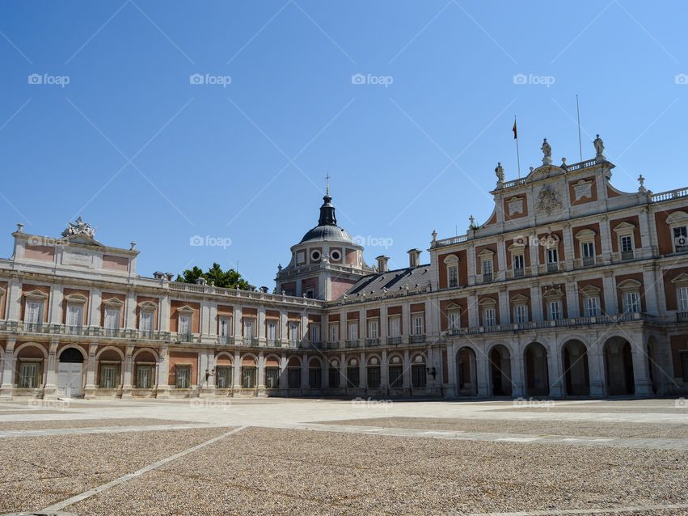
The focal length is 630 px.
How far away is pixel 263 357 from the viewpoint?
2055 inches

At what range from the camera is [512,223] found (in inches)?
1740

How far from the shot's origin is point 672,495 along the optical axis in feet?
19.1

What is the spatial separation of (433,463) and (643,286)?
33.8 metres

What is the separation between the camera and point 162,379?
46026 mm

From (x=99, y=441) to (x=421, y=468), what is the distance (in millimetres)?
6125

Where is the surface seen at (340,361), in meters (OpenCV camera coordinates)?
(-0.27, 9.21, 55.48)

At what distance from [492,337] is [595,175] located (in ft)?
41.4

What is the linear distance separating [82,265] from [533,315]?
31.2m

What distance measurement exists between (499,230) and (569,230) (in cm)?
524

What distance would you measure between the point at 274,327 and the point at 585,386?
2555 cm

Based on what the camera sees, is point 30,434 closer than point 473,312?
Yes

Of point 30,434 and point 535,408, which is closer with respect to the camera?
point 30,434

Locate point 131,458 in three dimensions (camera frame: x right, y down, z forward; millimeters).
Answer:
(-2968, 2796, 8804)

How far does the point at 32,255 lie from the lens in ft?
138

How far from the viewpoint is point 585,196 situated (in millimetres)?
40967

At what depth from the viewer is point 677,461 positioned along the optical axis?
7795 millimetres

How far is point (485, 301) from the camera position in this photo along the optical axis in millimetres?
44803

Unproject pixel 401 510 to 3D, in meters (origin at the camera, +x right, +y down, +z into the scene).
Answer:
(0.50, 2.20, 5.45)

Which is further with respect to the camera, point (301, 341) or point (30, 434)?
point (301, 341)

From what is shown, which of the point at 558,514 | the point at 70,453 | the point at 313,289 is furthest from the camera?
the point at 313,289

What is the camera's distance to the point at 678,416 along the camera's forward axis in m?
16.6

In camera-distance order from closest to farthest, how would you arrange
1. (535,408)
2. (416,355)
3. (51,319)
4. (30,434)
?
(30,434), (535,408), (51,319), (416,355)
